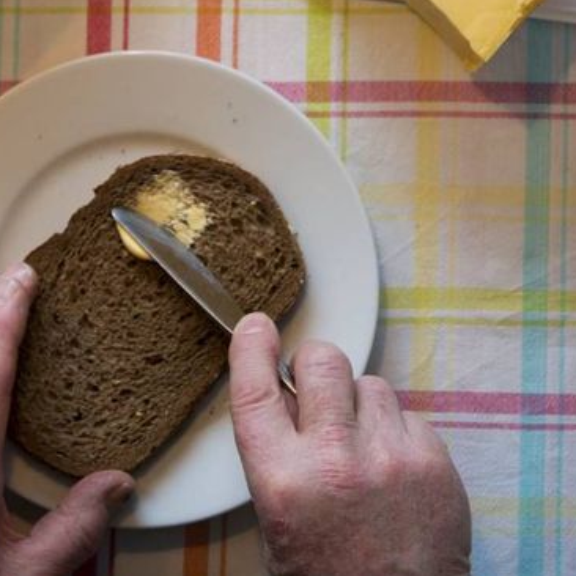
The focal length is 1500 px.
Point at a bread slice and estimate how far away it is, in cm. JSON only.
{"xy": [139, 315], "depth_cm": 66.8}
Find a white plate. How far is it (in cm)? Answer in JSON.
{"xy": [65, 172], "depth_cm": 69.0}
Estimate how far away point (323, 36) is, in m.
0.697
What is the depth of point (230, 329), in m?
0.657
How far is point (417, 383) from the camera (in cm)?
69.7
